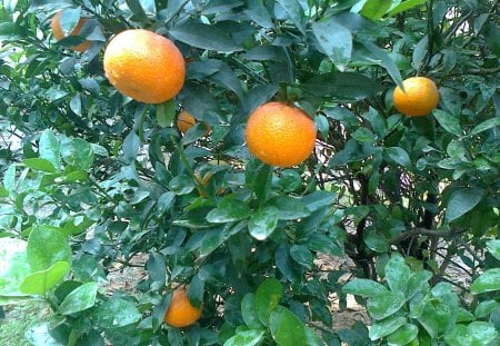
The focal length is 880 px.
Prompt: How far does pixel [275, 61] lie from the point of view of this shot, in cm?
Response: Maybe 78.6cm.

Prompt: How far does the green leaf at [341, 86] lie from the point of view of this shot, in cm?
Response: Maybe 76.8cm.

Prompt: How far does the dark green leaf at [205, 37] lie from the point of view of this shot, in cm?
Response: Maybe 76.2cm.

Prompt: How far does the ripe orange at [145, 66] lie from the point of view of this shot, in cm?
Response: Maybe 72.6cm.

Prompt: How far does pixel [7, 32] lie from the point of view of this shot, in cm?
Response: Maybe 101.9cm.

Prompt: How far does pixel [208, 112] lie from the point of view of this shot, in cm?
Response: Maybe 80.4cm.

